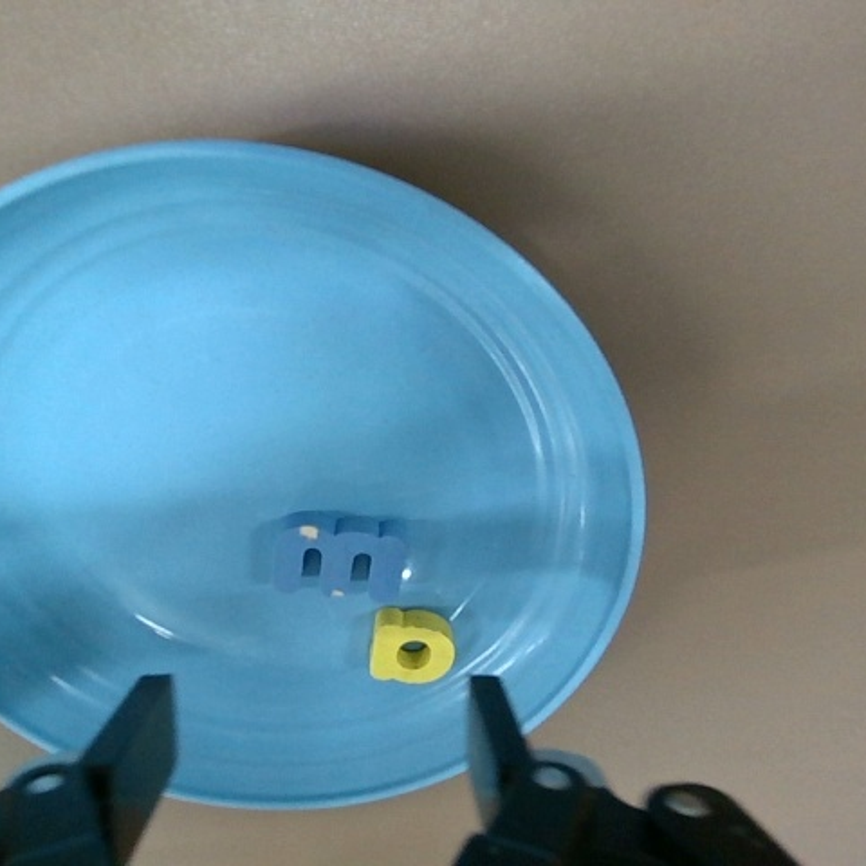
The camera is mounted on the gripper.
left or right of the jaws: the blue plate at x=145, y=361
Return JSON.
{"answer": "left"}
